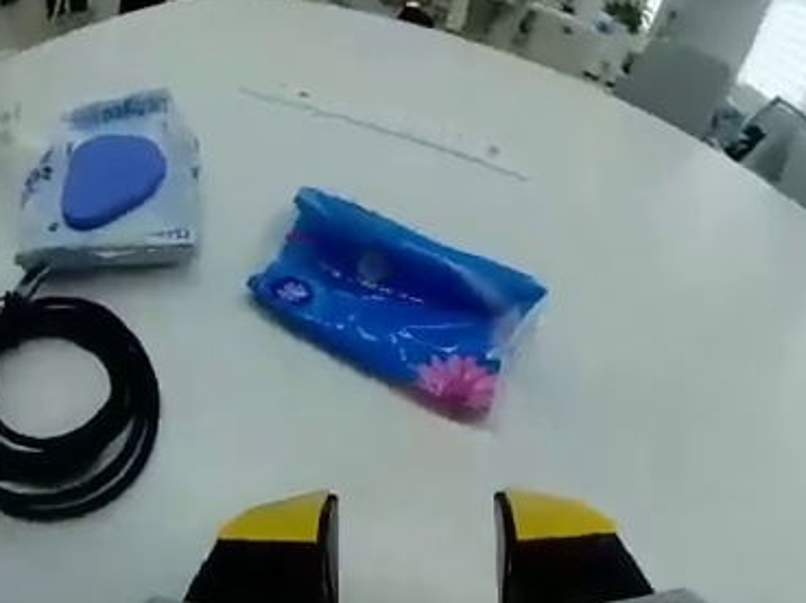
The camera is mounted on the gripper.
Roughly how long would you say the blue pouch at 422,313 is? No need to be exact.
Looks like 12 centimeters.
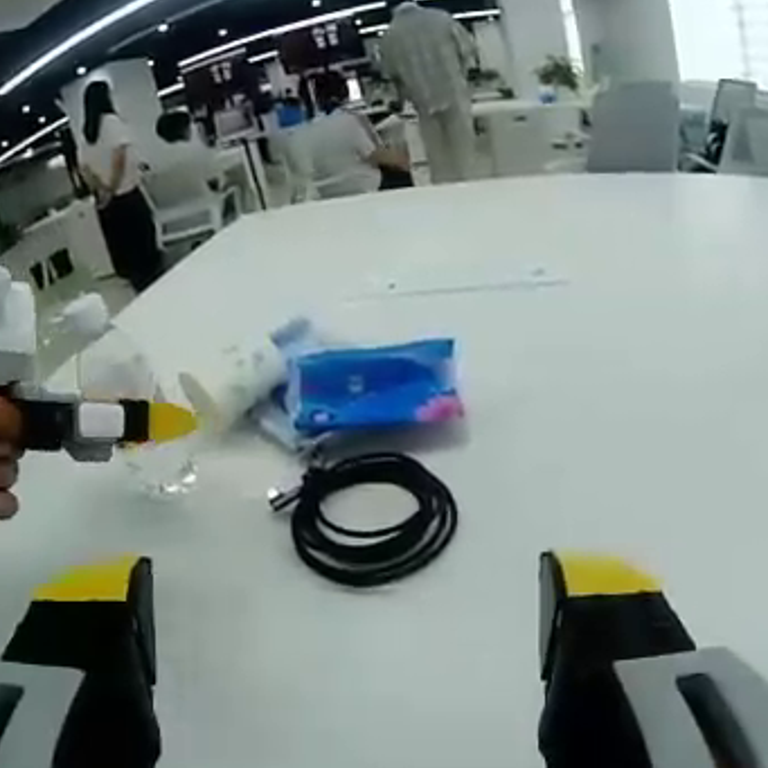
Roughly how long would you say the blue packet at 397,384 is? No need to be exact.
Looks like 13 centimeters.
